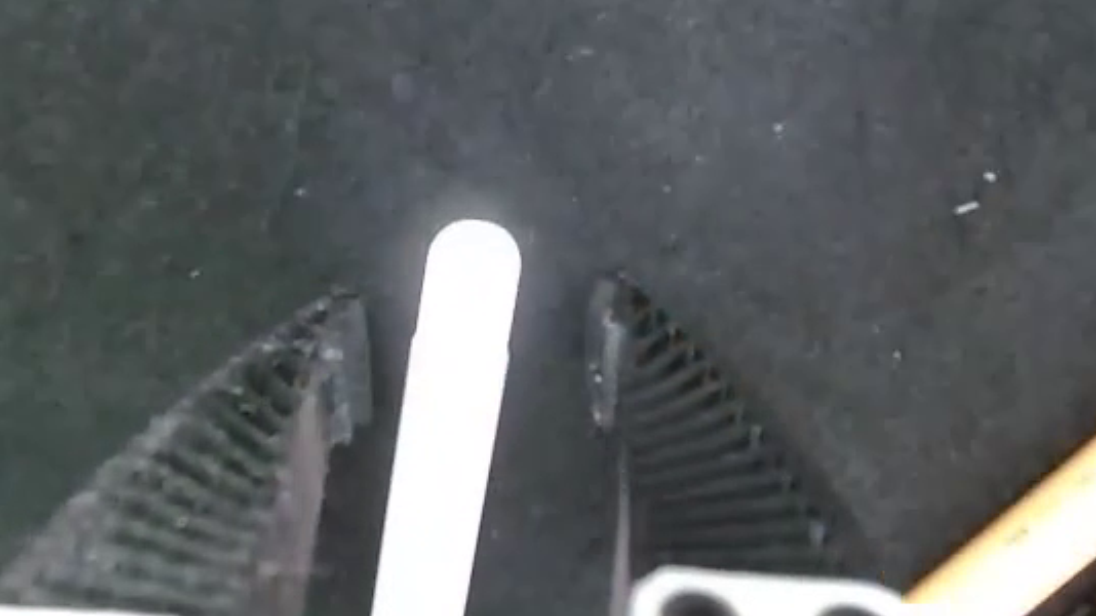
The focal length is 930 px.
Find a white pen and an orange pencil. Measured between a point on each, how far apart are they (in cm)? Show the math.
White pen: pixel (454, 417), depth ≈ 12.7 cm
Orange pencil: pixel (1012, 541), depth ≈ 13.3 cm
Gap across the image ≈ 8.2 cm
Depth gap = 13.3 - 12.7 = 0.6 cm
Straight-line distance = √(gap across the image² + depth gap²) = √(8.2² + 0.6²) = 8.2 cm
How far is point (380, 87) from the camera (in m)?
0.12
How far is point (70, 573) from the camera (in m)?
0.08
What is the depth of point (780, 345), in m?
0.13
